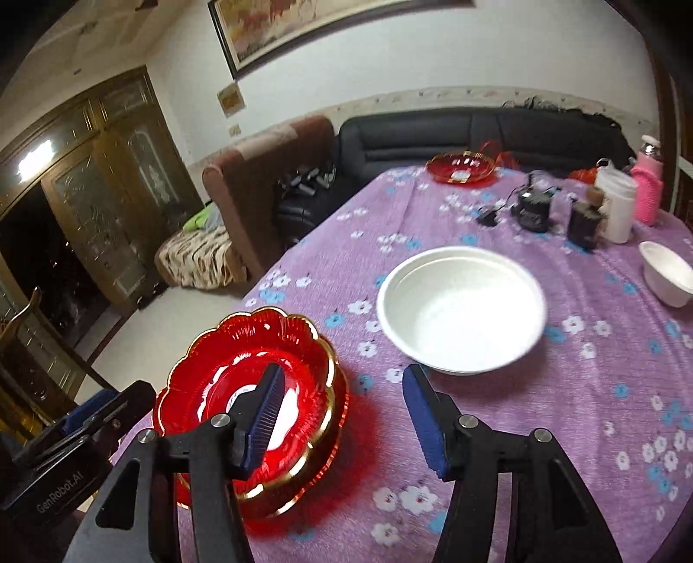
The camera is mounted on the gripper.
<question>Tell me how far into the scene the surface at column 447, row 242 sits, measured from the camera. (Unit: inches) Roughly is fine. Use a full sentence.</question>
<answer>Seen from the camera, the surface at column 447, row 242 lies at a depth of 14 inches.</answer>
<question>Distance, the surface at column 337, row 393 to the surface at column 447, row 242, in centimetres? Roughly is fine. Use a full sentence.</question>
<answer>Measured in 3D, the distance from the surface at column 337, row 393 to the surface at column 447, row 242 is 29 centimetres.</answer>
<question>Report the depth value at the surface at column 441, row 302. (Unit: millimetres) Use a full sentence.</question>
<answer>From where the picture was taken, the surface at column 441, row 302 is about 269 millimetres away.</answer>
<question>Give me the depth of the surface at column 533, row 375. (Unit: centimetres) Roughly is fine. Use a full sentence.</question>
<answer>The distance between the lens and the surface at column 533, row 375 is 19 centimetres.</answer>
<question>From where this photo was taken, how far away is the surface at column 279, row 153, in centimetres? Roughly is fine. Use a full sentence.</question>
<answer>Along the camera's viewing axis, the surface at column 279, row 153 is 128 centimetres out.</answer>
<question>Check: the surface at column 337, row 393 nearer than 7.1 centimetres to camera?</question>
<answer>nope</answer>
